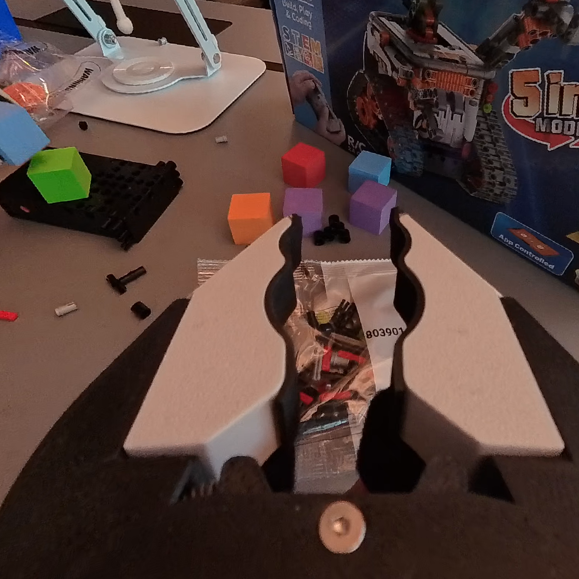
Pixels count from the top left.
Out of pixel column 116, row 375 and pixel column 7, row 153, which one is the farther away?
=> pixel column 7, row 153
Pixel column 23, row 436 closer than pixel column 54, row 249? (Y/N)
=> Y
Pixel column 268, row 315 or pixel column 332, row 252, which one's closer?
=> pixel column 268, row 315
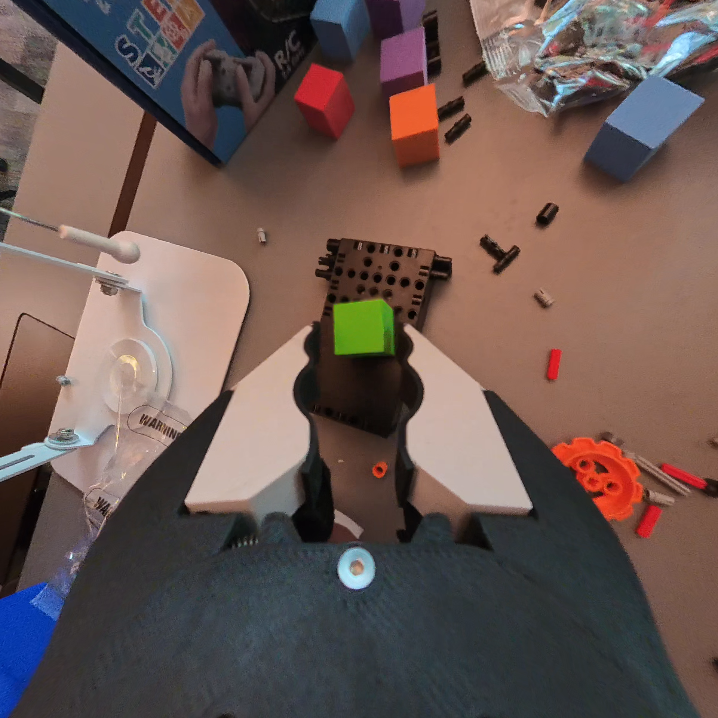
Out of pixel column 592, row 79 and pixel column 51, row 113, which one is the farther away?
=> pixel column 51, row 113
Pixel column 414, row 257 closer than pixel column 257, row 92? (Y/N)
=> Y
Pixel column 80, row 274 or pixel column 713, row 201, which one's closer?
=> pixel column 713, row 201
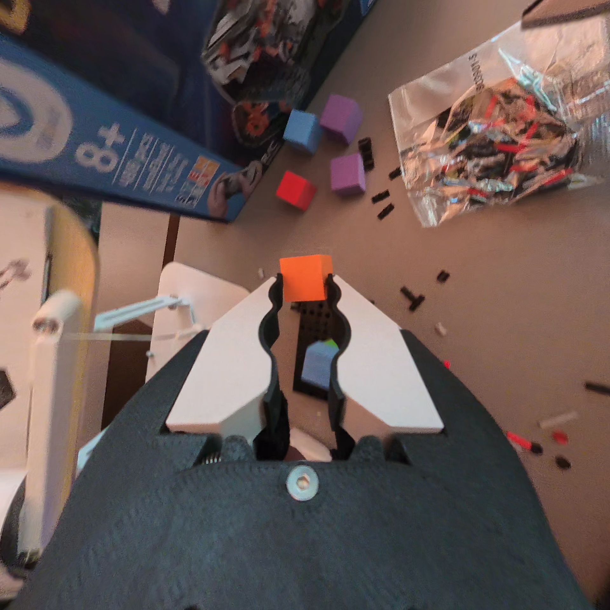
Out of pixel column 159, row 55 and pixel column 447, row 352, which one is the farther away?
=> pixel column 447, row 352
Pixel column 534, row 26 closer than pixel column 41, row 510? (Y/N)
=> Y
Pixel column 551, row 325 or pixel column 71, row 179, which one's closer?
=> pixel column 71, row 179
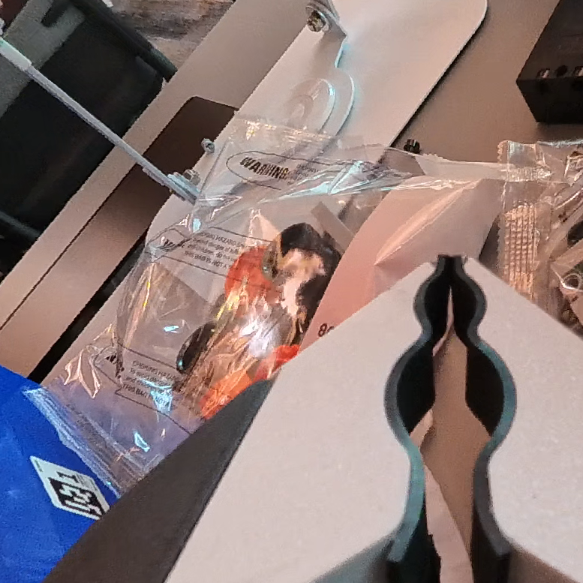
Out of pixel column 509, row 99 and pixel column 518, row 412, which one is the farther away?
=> pixel column 509, row 99
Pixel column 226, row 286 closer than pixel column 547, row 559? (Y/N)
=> N
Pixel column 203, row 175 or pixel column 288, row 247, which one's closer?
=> pixel column 288, row 247
